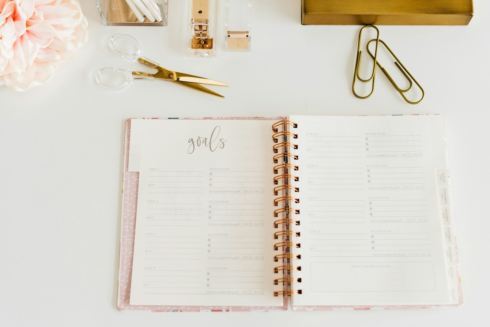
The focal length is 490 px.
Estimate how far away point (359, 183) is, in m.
0.586
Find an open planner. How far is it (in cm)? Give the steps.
Location: (287, 215)
Opposite edges: (123, 215), (451, 213)
Size in the image = sqrt((451 - 123)^2 + (215 - 213)^2) = 328 px
True size ≈ 39.2 cm
Distance from the camera = focal length * true size / size in the image = 490 * 39.2 / 328 = 58.6 cm
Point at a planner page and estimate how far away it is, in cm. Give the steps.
Location: (372, 212)
Opposite edges: (363, 116), (381, 304)
Size in the image = sqrt((381 - 363)^2 + (304 - 116)^2) = 189 px
True size ≈ 22.5 cm
Distance from the camera = focal length * true size / size in the image = 490 * 22.5 / 189 = 58.3 cm
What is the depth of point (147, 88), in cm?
61.5
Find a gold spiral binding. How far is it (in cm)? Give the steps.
Location: (285, 208)
Opposite edges: (284, 120), (287, 295)
Size in the image = sqrt((287 - 284)^2 + (295 - 120)^2) = 175 px
True size ≈ 20.9 cm
Distance from the camera = focal length * true size / size in the image = 490 * 20.9 / 175 = 58.5 cm
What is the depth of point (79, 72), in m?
0.623
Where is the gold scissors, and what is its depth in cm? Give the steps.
Location: (136, 55)
Opposite edges: (99, 70), (227, 85)
Size in the image = sqrt((227 - 99)^2 + (85 - 70)^2) = 129 px
True size ≈ 16.2 cm
Distance from the camera = focal length * true size / size in the image = 490 * 16.2 / 129 = 61.5 cm
